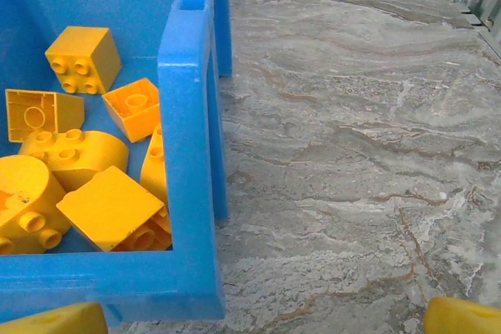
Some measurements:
the blue bin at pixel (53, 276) offset from the jaw tips along pointing direction: 0.018 m
the blue bin sideways correction: left by 0.072 m
